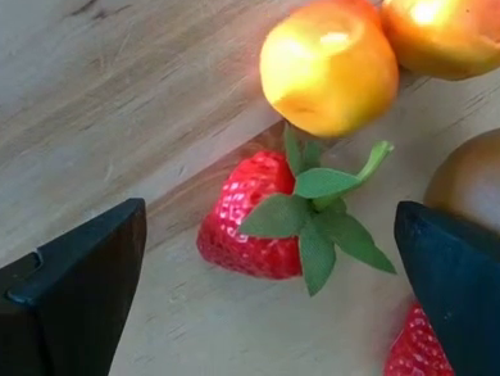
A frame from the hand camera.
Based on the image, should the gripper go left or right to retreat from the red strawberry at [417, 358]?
Left.
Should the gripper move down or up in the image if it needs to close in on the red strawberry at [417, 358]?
Down.
